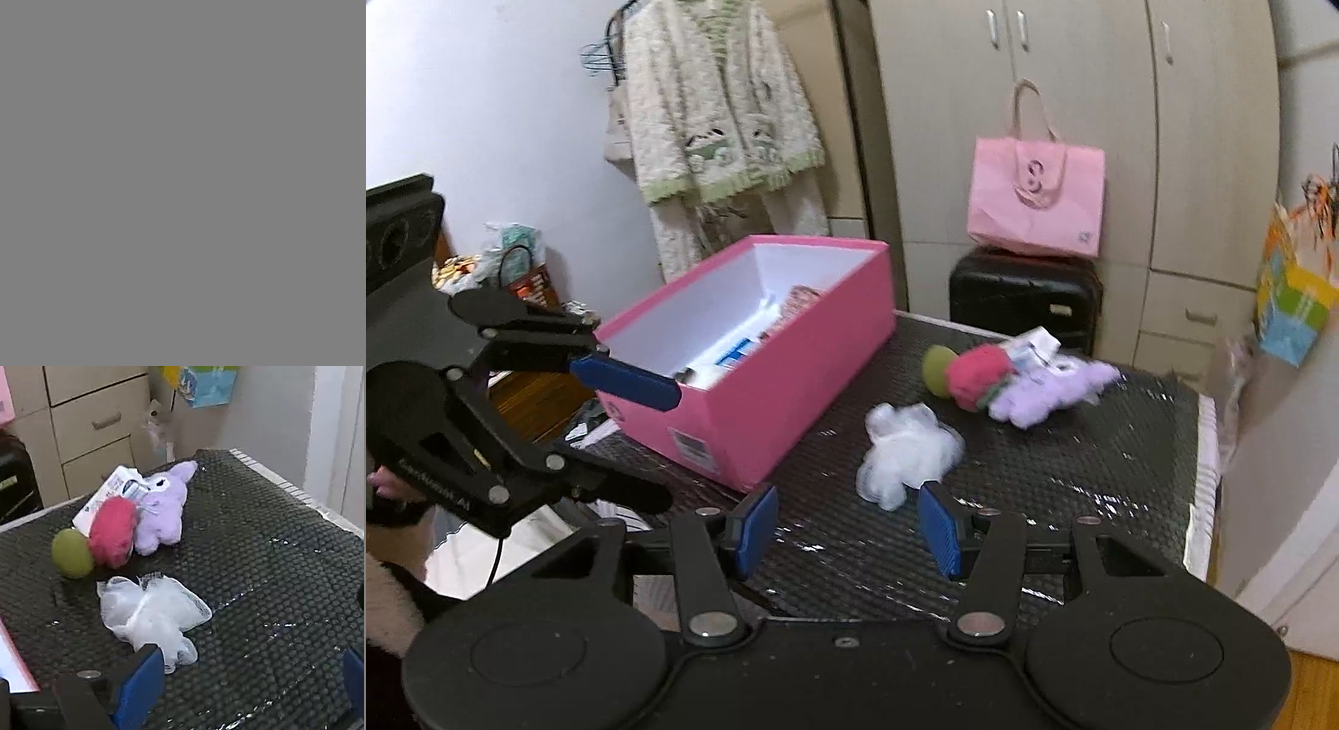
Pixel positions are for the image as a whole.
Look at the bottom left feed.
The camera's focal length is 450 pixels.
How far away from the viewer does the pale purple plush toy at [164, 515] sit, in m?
0.429 meters.

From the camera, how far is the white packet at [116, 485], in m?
0.446 meters.

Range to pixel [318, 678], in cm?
31.0 centimeters.

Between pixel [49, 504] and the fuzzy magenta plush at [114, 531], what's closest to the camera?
The fuzzy magenta plush at [114, 531].

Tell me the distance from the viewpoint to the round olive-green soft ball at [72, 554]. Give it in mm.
398 millimeters.

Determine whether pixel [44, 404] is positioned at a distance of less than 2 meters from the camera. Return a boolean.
True

